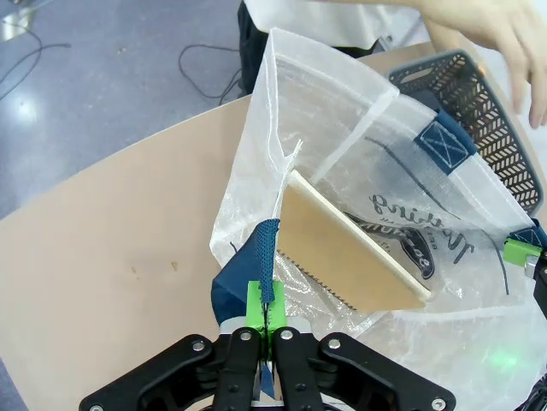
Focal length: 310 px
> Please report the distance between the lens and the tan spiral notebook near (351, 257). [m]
0.334 m
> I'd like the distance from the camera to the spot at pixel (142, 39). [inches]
55.3 in
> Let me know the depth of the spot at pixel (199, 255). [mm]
421 mm
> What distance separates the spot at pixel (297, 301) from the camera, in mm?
422 mm
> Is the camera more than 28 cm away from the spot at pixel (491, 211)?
no
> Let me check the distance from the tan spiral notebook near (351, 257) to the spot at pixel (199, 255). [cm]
20.7 cm
